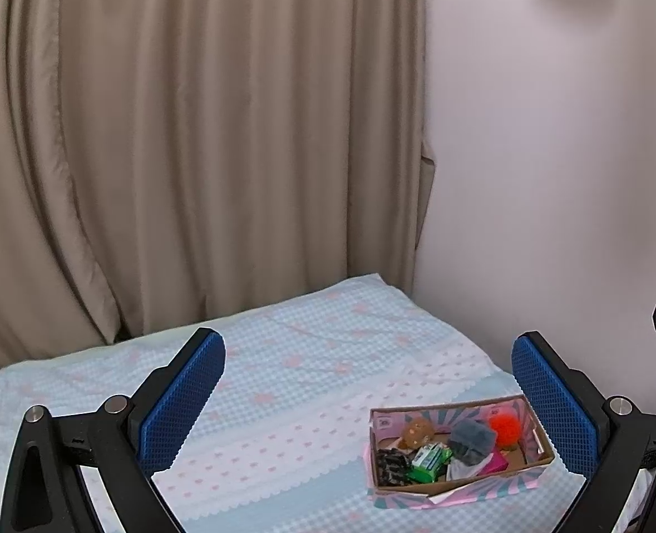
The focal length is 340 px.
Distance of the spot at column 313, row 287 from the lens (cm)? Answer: 124.8
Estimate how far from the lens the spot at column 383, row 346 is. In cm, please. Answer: 95.9
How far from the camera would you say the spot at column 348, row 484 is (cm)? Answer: 58.4
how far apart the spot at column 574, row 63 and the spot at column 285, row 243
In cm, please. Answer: 97.8
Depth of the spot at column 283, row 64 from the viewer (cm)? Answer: 85.6
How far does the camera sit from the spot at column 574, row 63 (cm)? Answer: 53.4
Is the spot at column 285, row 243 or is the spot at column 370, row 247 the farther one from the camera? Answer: spot at column 370, row 247
